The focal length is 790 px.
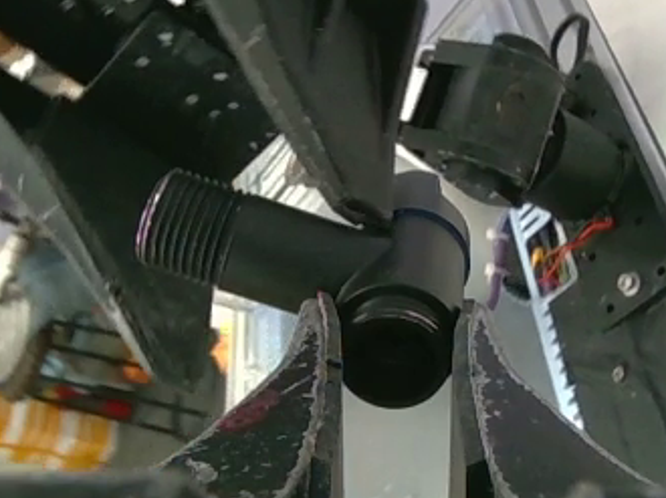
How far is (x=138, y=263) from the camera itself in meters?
0.200

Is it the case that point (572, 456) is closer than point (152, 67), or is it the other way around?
point (572, 456)

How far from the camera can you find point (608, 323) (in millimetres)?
462

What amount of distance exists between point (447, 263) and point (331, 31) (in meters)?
0.066

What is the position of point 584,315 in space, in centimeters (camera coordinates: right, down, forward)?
(15.7, 4.2, 48.3)

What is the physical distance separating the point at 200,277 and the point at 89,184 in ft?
0.218

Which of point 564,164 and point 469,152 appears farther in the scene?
point 564,164

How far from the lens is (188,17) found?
214 millimetres

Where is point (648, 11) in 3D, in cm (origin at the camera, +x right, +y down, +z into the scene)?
(21.8, -16.5, 51.9)

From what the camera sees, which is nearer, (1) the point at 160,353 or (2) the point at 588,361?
(1) the point at 160,353

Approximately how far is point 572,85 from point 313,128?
443 millimetres

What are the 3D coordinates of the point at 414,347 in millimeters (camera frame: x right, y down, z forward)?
(14, 16, 132)

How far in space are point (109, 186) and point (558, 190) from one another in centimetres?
31.9

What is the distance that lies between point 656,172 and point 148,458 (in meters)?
3.317

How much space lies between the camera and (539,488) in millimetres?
68

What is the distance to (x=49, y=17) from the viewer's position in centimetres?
22.0

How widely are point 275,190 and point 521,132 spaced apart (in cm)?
61.3

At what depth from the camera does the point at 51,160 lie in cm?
20.0

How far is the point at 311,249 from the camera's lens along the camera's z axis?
14.8 cm

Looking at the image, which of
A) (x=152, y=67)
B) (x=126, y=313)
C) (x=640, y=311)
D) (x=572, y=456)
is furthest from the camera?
(x=640, y=311)

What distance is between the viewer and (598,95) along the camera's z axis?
528 millimetres

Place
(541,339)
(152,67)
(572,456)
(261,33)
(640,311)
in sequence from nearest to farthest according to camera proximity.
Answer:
(572,456)
(261,33)
(152,67)
(640,311)
(541,339)

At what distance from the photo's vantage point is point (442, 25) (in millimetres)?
773
